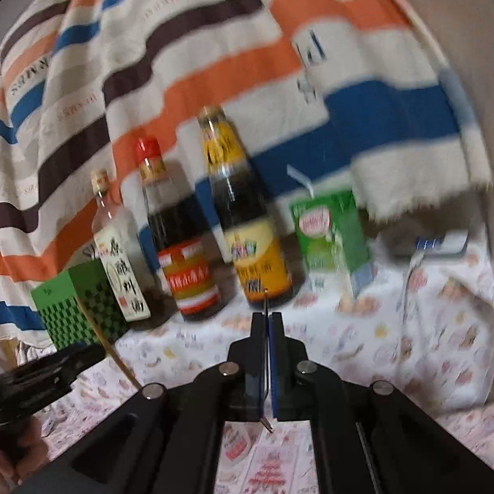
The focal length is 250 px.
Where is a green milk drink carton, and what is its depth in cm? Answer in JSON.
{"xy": [328, 228], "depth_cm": 23.9}
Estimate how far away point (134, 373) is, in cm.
31.5
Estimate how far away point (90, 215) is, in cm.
37.7
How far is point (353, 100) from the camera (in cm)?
16.4
